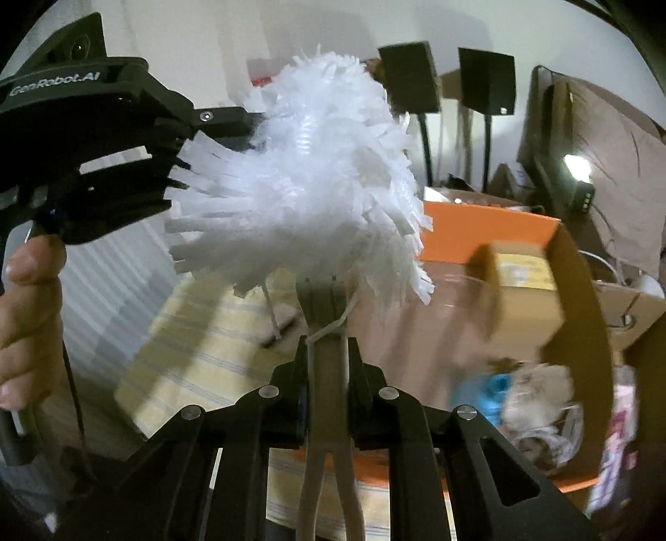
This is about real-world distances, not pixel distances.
Pixel x=480, y=108 lies at a distance from pixel x=170, y=356 of about 985 mm.
Judging by eye, pixel x=374, y=390 is 78 mm from the camera.
Pixel x=480, y=108 is at a depth of 555 mm.
